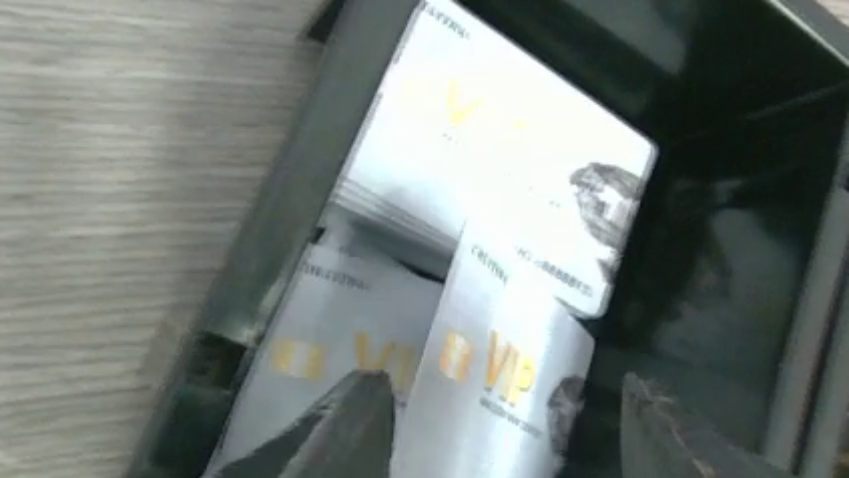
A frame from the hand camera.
1. Still short of the white credit card at x=494, y=398 after the jaws advance 1.3 cm straight ahead? True or false?
True
2. am I lined up on the white credit card at x=494, y=398 to within 4 cm
True or false?
False
